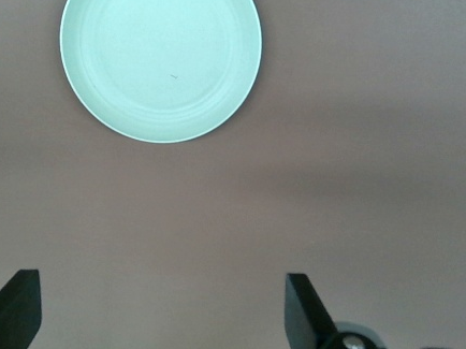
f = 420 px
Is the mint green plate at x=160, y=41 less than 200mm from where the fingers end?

no

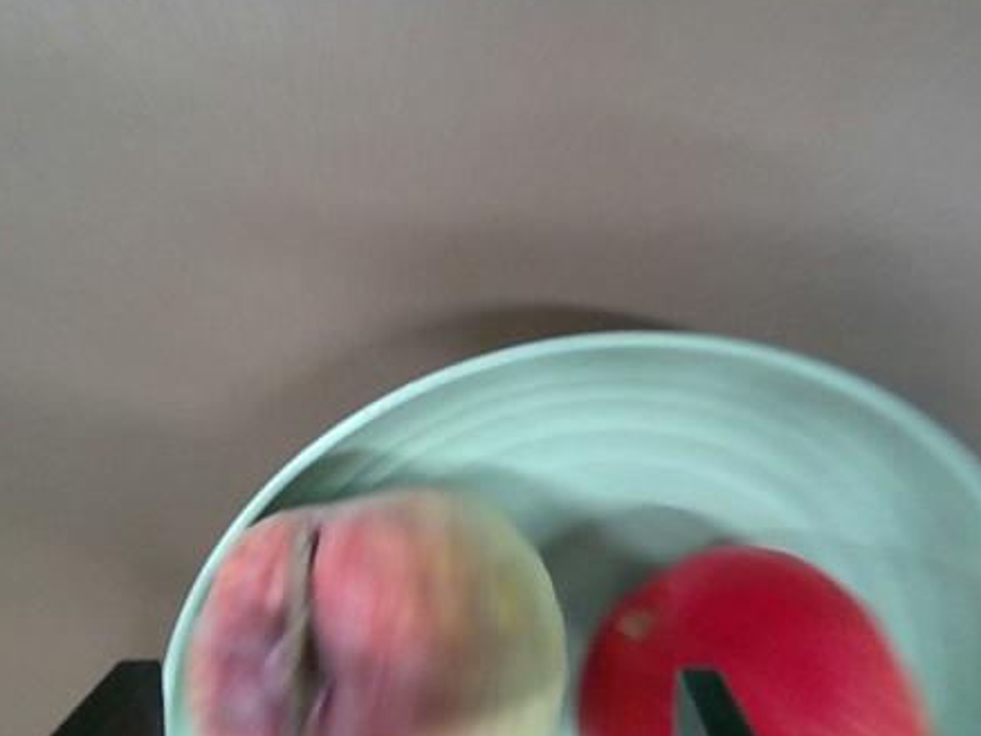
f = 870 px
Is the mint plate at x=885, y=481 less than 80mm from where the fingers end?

no

